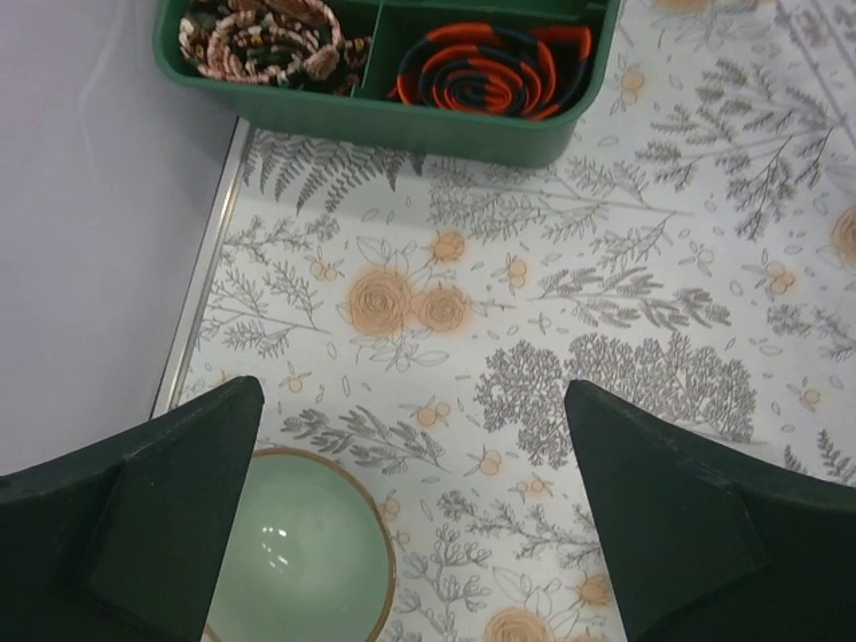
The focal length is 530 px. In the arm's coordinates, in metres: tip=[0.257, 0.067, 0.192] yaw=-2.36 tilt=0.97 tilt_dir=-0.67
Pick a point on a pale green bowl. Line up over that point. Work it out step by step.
Pale green bowl: pixel (308, 574)
Spot straight below the gripper: (465, 379)
Gap right in the image ≈ -0.090 m
Gap up in the image ≈ -0.115 m
Image right, in the arm's axes = (cos(yaw), sin(yaw)) = (cos(-2.36), sin(-2.36)) = (-0.710, -0.704)
Image up, in the arm's axes = (-sin(yaw), cos(yaw)) = (0.704, -0.710)
Move = gap right · image right + gap up · image up = -0.090 · (-0.710, -0.704) + (-0.115) · (0.704, -0.710) = (-0.017, 0.145) m
Target = tip + move = (0.257, 0.067) + (-0.017, 0.145) = (0.240, 0.212) m
Length of the move = √((-0.017)² + 0.145²) = 0.146 m
Lined up before the move (within 0.02 m)? 0.146 ≥ 0.02, so no
